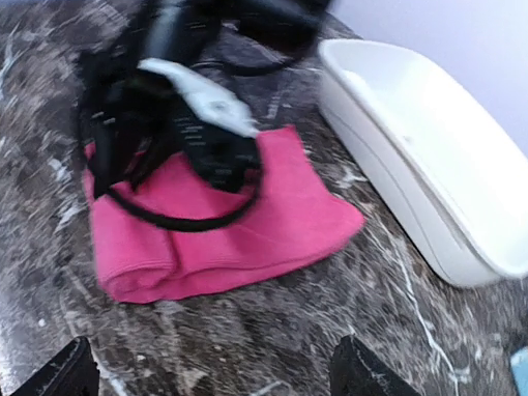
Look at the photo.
To bring the tool in line with the pink towel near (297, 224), nudge it right.
Depth-wise, along the approach, the pink towel lies in front of the fingers by 16.6 centimetres.
